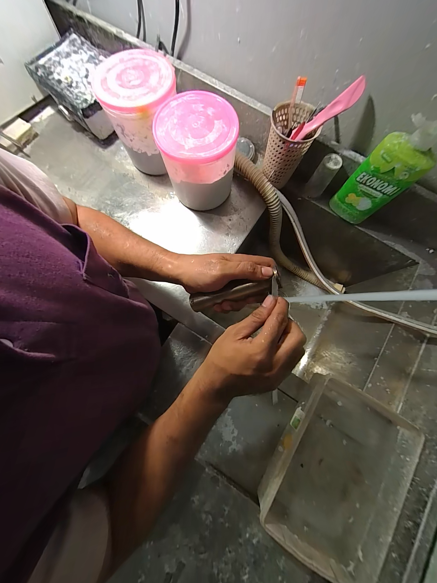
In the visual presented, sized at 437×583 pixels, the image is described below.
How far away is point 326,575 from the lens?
0.30 m

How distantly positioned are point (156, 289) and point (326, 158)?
475mm

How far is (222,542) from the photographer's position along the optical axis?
34.2 cm

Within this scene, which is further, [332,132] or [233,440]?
[332,132]

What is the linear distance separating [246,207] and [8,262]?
0.47m

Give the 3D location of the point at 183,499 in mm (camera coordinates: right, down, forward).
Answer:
(-63, 378, 353)

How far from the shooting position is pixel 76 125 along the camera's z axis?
0.56 m

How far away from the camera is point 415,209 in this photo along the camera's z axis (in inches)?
17.29

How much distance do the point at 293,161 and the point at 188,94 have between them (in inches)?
9.81

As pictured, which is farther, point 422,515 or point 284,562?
point 284,562

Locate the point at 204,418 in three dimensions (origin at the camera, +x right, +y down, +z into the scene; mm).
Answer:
(-17, 157, 241)

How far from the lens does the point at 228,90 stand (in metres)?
0.46

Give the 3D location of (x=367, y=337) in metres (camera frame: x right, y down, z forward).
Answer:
(0.389, 0.120, 0.509)

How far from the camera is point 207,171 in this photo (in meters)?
0.37

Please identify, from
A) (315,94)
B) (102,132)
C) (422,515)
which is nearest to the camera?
(422,515)

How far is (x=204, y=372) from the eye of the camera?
0.24 metres

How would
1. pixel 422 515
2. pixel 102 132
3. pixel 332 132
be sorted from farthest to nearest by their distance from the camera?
pixel 102 132, pixel 332 132, pixel 422 515

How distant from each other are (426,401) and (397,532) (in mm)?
220

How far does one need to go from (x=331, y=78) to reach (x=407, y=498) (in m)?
0.76

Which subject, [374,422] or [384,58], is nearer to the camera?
[384,58]

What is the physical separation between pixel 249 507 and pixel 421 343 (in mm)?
500

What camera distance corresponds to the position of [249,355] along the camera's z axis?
0.671 ft

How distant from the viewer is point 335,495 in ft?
1.21
